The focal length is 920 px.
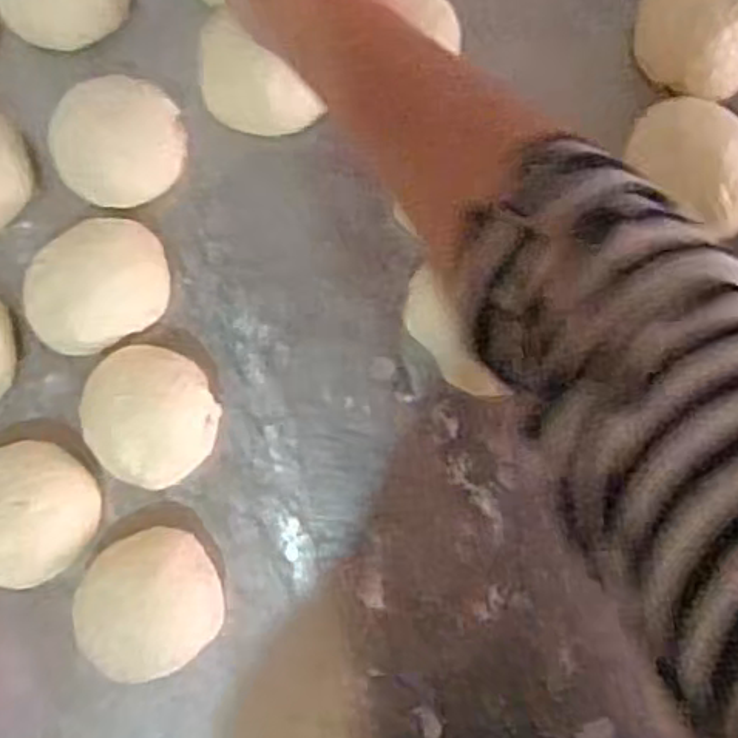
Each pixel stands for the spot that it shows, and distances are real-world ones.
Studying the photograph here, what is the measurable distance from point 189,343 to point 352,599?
0.527 feet

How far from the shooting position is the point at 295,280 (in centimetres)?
49.1

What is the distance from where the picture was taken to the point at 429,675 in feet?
1.61

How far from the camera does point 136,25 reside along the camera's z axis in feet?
1.67

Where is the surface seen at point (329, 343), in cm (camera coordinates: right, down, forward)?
(-2.1, -1.6, 49.3)

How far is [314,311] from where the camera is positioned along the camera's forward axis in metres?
0.49

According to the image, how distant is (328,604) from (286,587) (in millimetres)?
24

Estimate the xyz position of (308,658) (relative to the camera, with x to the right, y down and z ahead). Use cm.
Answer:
(-3.1, 14.8, 49.6)

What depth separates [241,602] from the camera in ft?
1.62

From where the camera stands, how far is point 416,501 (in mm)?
495

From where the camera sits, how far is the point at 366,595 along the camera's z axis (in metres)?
0.50

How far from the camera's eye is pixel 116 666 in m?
0.45

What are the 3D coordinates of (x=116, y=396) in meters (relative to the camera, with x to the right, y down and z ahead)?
(-0.126, 0.011, 0.464)

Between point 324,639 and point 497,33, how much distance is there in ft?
1.12

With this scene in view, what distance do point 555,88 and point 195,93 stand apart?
19.9 cm

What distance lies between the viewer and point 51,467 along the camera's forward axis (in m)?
0.47
